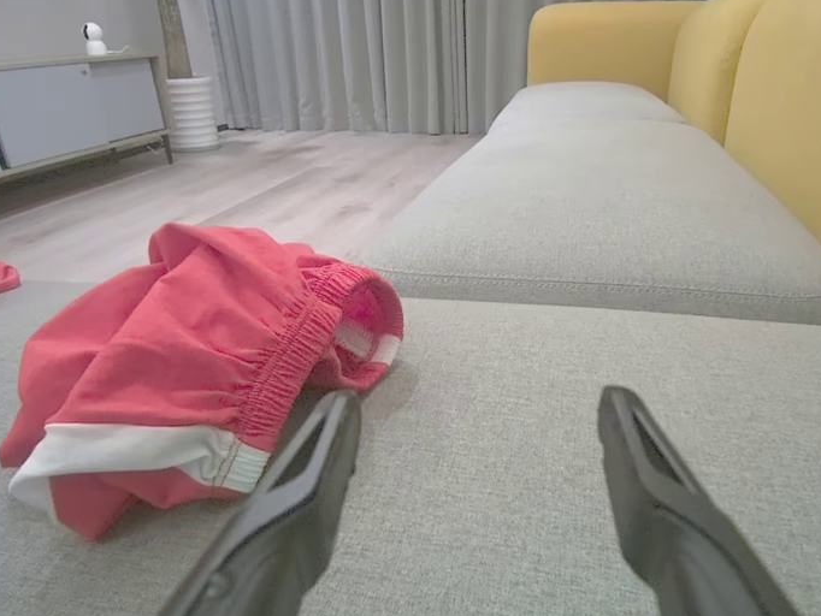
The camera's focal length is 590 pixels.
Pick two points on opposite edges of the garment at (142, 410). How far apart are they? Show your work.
True size ≈ 16.5 cm
Endpoints: (33, 505), (322, 256)
Size in pixels = √((322 - 33)² + (505 - 256)²) = 381 px
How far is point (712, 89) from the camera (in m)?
1.548
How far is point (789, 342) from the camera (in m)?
0.396
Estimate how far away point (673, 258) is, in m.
0.608
